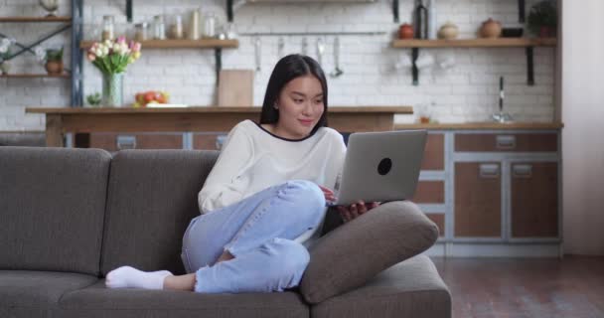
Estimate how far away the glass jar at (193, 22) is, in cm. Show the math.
Endpoints: (194, 9), (194, 40)
True span ≈ 23.2 cm
Apparent span = 40 - 9 = 31 px
Focal length ≈ 860 px
Depth = focal length × true span / apparent span = 860 × 23.2 / 31 = 643.6 cm
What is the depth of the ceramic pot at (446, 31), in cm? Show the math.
Endpoints: (437, 32), (458, 32)
True span ≈ 15.8 cm
Apparent span = 458 - 437 = 21 px
Depth = focal length × true span / apparent span = 860 × 15.8 / 21 = 647.0 cm
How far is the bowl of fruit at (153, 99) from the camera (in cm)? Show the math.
Endpoints: (134, 100), (168, 96)
True span ≈ 24.2 cm
Apparent span = √((168 - 134)² + (100 - 96)²) = 34 px
Depth = focal length × true span / apparent span = 860 × 24.2 / 34 = 612.1 cm
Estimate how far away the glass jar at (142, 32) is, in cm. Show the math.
Endpoints: (141, 22), (141, 41)
True span ≈ 14.3 cm
Apparent span = 41 - 22 = 19 px
Depth = focal length × true span / apparent span = 860 × 14.3 / 19 = 647.3 cm
